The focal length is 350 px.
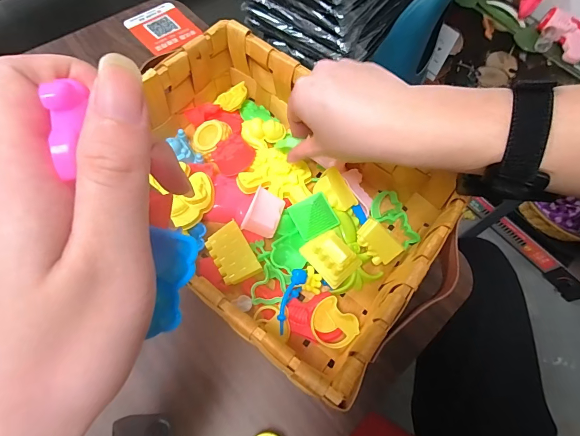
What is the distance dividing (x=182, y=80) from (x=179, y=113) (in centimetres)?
4.1

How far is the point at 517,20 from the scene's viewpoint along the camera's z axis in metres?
1.010

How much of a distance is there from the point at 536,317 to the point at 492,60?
782 mm

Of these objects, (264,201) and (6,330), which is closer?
(6,330)

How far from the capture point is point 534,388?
18.48 inches

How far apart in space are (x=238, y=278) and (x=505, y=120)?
0.808 ft

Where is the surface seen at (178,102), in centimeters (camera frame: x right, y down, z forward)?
(-12.7, -13.1, 39.5)

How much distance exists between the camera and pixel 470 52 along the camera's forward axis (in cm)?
112.6

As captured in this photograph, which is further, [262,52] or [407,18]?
[407,18]

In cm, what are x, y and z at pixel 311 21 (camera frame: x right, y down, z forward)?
(5.0, -45.5, 80.5)

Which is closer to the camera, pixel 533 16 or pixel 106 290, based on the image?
pixel 106 290

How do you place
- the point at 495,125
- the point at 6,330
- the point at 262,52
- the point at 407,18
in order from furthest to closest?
the point at 407,18 → the point at 262,52 → the point at 495,125 → the point at 6,330

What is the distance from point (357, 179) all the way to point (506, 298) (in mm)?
296

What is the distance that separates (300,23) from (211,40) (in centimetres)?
54.4

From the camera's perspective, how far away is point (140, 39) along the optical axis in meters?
0.495

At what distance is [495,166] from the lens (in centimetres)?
22.5

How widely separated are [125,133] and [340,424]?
0.302 metres

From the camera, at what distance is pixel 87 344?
0.103 m

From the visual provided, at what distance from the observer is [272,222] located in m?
0.338

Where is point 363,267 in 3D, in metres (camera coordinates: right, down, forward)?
(0.077, 0.052, 0.363)

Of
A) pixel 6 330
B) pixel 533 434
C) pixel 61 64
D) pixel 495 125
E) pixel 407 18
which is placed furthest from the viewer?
pixel 407 18

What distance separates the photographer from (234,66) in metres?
0.426

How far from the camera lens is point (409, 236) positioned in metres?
0.384
